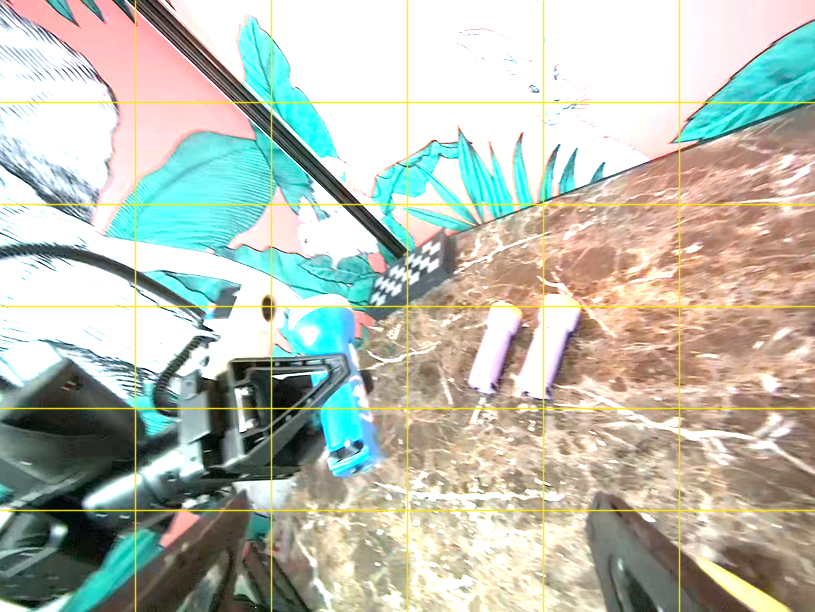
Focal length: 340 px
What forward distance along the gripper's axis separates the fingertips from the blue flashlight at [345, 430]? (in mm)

93 millimeters.

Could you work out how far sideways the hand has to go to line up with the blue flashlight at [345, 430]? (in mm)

Left 45 millimeters.

